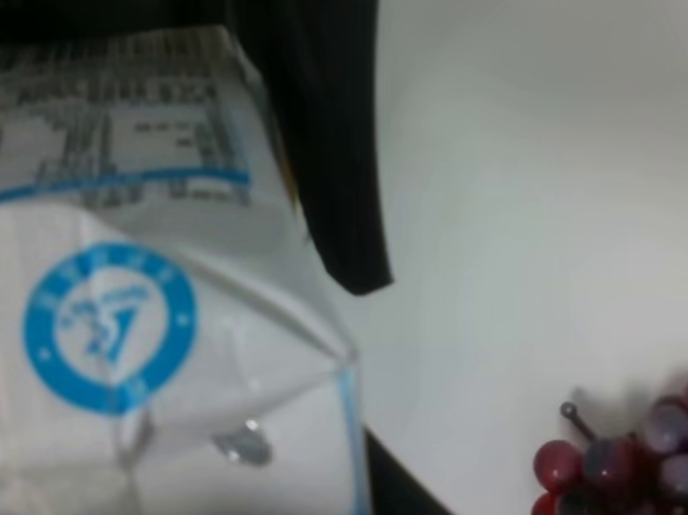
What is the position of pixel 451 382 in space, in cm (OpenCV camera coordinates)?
(4.3, 5.0, 37.8)

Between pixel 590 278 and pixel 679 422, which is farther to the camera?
pixel 590 278

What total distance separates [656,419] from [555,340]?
0.058 m

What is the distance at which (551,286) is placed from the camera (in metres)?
0.361

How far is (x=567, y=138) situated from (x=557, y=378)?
9.3cm

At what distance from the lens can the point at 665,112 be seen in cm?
34.8

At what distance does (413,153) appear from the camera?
38.9cm

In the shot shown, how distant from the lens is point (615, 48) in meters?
0.358

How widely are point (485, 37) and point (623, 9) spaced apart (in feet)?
0.178

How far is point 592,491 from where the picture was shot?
30.3 centimetres

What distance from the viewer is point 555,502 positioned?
0.310 meters

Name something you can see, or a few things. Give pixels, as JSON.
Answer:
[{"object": "carton", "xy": [118, 318]}]

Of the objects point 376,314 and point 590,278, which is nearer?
point 590,278

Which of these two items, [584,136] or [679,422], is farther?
[584,136]

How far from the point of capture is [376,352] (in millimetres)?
394

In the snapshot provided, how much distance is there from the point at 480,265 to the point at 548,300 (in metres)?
0.031

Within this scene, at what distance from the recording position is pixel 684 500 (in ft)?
0.977

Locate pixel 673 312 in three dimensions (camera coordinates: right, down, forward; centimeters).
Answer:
(11.9, 2.0, 34.0)
